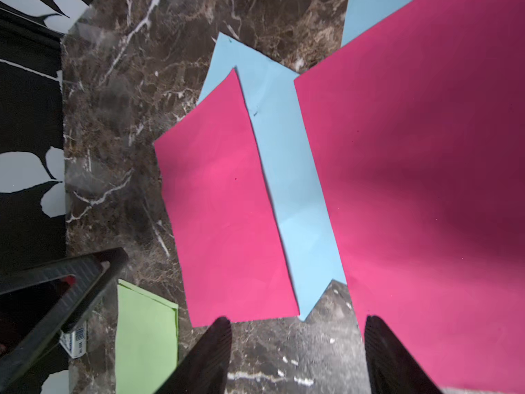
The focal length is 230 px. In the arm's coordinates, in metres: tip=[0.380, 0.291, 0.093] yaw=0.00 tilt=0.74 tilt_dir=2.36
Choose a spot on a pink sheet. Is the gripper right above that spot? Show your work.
Pink sheet: pixel (237, 285)
Where the gripper would land: (356, 276)
Offset right in the picture ~ -0.113 m
Offset up in the picture ~ -0.027 m
Picture right, in the arm's axes = (cos(yaw), sin(yaw)) = (cos(0.00), sin(0.00)) = (1.000, 0.000)
Picture up, in the arm's axes = (-sin(yaw), cos(yaw)) = (0.000, 1.000)
Move = offset right * picture right + offset up * picture up = -0.113 * (1.000, 0.000) + (-0.027) * (0.000, 1.000) = (-0.113, -0.027) m
Goal = tip + move = (0.380, 0.291) + (-0.113, -0.027) = (0.267, 0.264) m
Distance to move = sqrt((-0.113)**2 + (-0.027)**2) = 0.116 m
Lined up (within 0.02 m)? 0.116 >= 0.02, so no
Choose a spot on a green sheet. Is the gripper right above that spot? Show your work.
Green sheet: pixel (145, 338)
Where the gripper would land: (356, 276)
Offset right in the picture ~ -0.277 m
Offset up in the picture ~ -0.122 m
Picture right, in the arm's axes = (cos(yaw), sin(yaw)) = (cos(0.00), sin(0.00)) = (1.000, 0.000)
Picture up, in the arm's axes = (-sin(yaw), cos(yaw)) = (0.000, 1.000)
Move = offset right * picture right + offset up * picture up = -0.277 * (1.000, 0.000) + (-0.122) * (0.000, 1.000) = (-0.277, -0.122) m
Goal = tip + move = (0.380, 0.291) + (-0.277, -0.122) = (0.103, 0.169) m
Distance to move = sqrt((-0.277)**2 + (-0.122)**2) = 0.303 m
Lined up (within 0.02 m)? 0.303 >= 0.02, so no
